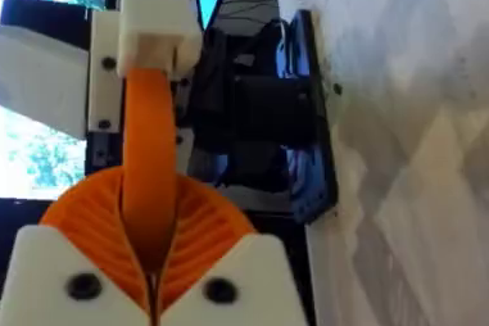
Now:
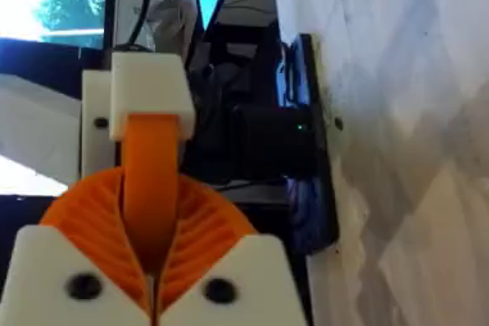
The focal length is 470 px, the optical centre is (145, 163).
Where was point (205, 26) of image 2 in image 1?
[206, 25]
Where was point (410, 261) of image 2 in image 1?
[408, 208]
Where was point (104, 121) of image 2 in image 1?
[112, 61]
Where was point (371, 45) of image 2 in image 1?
[369, 7]
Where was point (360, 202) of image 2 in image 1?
[357, 161]
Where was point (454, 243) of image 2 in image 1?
[452, 181]
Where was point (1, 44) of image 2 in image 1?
[11, 0]
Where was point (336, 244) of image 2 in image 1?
[335, 207]
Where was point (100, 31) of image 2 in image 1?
hidden
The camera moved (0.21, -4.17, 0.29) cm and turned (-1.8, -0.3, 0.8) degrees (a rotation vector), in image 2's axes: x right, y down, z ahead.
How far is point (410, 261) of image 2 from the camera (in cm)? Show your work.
Same point in image 1: (408, 208)
Lens distortion: small
With the camera's turn undone = (408, 208) rotated by (1.8, 0.3, -0.8) degrees = (411, 190)
Disparity in y = 190 − 261 = -71 px
Pixels from centre = 190 − 163 = 27 px
Depth = (focal length × move down − pixels from centre × move ahead) ÷ disparity = (470 × (-4.17) − 27 × 0.29) ÷ (-71) = (-1959.9 − 7.83) ÷ (-71) = -1967.73 ÷ (-71) = 27.7 cm
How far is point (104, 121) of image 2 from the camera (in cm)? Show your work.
Same point in image 1: (112, 61)
Lens distortion: small
With the camera's turn undone = (112, 61) rotated by (1.8, 0.3, -0.8) degrees = (113, 46)
Disparity in y = 46 − 121 = -75 px
Pixels from centre = 46 − 163 = -117 px
Depth = (focal length × move down − pixels from centre × move ahead) ÷ disparity = (470 × (-4.17) − (-117) × 0.29) ÷ (-75) = (-1959.9 − (-33.93)) ÷ (-75) = -1925.97 ÷ (-75) = 25.7 cm
